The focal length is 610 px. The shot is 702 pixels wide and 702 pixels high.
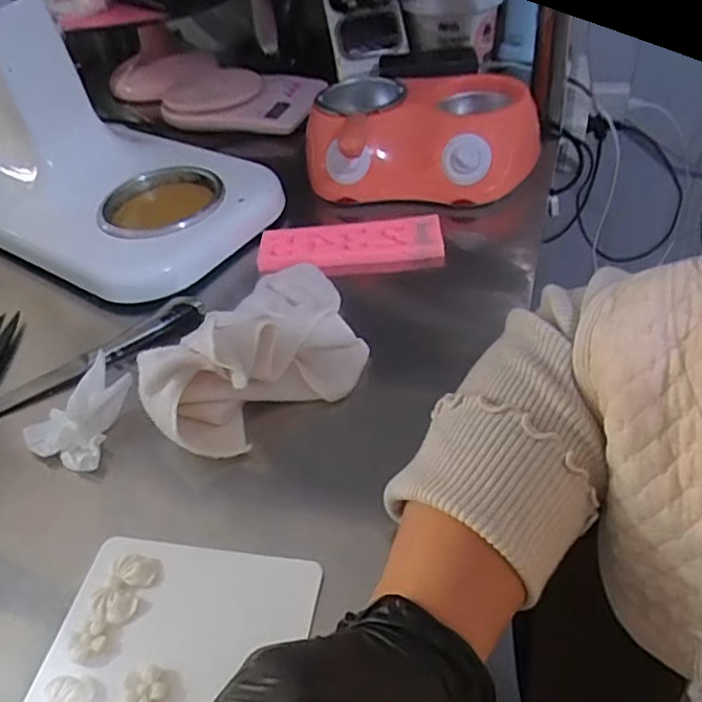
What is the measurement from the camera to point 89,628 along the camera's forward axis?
342 mm

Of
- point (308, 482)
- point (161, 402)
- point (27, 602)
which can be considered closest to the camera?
point (161, 402)

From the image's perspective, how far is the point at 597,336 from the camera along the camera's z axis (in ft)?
1.06

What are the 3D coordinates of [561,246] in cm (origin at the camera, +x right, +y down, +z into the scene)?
(30.4, -15.1, 88.5)

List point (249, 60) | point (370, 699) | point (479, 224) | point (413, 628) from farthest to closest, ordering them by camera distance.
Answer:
point (249, 60)
point (479, 224)
point (413, 628)
point (370, 699)

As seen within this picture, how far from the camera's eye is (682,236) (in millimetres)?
884

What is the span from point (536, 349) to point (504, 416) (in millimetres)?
47

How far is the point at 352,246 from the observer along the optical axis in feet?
1.90

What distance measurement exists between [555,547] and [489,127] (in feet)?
1.39

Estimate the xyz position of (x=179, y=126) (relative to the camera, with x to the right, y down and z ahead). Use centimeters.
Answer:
(-23.2, -30.4, 82.7)

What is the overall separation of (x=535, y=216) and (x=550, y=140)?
0.464 ft

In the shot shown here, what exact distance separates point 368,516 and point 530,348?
0.54 meters

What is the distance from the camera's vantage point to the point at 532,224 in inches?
25.38

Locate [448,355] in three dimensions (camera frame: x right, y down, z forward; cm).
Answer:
(12.9, 0.6, 80.6)

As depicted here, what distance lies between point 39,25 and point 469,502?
0.61 meters

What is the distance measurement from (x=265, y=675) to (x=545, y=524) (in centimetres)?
15.5

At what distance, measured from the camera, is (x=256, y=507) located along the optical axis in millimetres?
815

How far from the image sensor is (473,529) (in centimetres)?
29.1

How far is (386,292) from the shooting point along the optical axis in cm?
71.3

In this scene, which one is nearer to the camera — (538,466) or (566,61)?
(538,466)

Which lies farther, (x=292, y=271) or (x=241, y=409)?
(x=292, y=271)

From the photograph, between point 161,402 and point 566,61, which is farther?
point 566,61

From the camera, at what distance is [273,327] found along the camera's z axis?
45.1 centimetres
